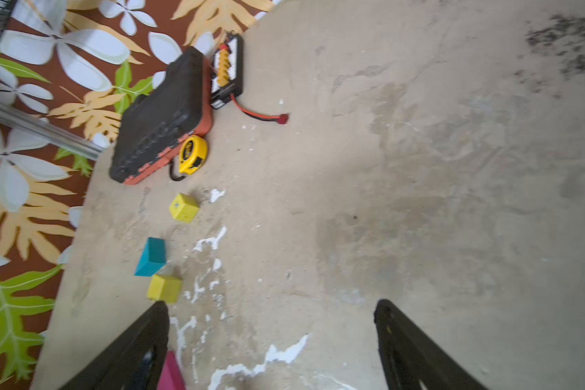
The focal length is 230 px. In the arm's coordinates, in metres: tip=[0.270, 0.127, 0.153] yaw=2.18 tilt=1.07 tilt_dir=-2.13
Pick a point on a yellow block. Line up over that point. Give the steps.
Yellow block: at (184, 207)
Going straight down, the gripper lands at: (365, 311)
Offset right in the picture: about -0.232 m
Offset up in the picture: about 0.131 m
Picture right, in the arm's axes = (cos(yaw), sin(yaw)) = (cos(2.18), sin(2.18)) = (-0.572, 0.820)
Picture up, in the arm's axes = (-sin(yaw), cos(yaw)) = (-0.820, -0.572)
Move = offset right * picture right + offset up * picture up = -0.232 * (-0.572, 0.820) + 0.131 * (-0.820, -0.572) = (0.025, -0.265) m
New position = tip + move = (0.270, 0.127) + (0.025, -0.265) = (0.295, -0.138) m
Length of the move = sqrt(0.025^2 + (-0.265)^2) = 0.266 m
Lined up already (within 0.02 m)? 0.266 >= 0.02, so no
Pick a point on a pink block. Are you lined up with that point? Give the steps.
Pink block: at (170, 373)
Going straight down, the gripper lands at: (365, 311)
Offset right in the picture: about -0.236 m
Offset up in the picture: about -0.061 m
Picture right, in the arm's axes = (cos(yaw), sin(yaw)) = (cos(2.18), sin(2.18)) = (-0.572, 0.820)
Picture up, in the arm's axes = (-sin(yaw), cos(yaw)) = (-0.820, -0.572)
Move = offset right * picture right + offset up * picture up = -0.236 * (-0.572, 0.820) + (-0.061) * (-0.820, -0.572) = (0.185, -0.159) m
New position = tip + move = (0.270, 0.127) + (0.185, -0.159) = (0.455, -0.032) m
Length of the move = sqrt(0.185^2 + (-0.159)^2) = 0.244 m
Lined up (within 0.02 m)? 0.244 >= 0.02, so no
